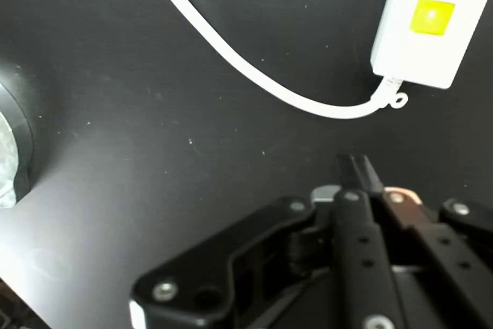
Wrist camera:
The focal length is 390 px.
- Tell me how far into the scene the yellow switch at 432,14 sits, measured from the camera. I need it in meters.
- 0.226 m
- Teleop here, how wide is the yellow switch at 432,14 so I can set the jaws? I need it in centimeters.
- 2.0 cm
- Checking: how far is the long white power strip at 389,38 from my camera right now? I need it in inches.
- 9.4 in
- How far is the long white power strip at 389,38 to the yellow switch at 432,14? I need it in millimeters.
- 27 mm
